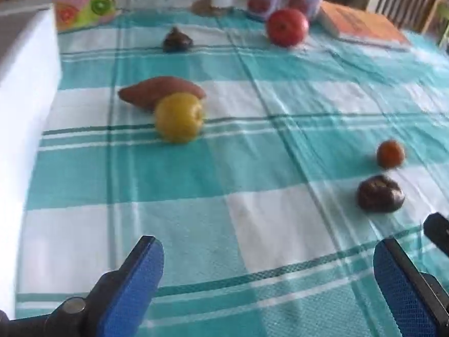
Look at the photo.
Prompt: Between the orange book and the sweet potato, which is nearer the lens?
Response: I'd say the sweet potato.

Prompt: Can you estimate how wide the red apple at (287,26) actually is?
Response: Probably around 6.6cm.

Prompt: How far does the worktop lie from the point of view of this shot?
Response: 32.6cm or so.

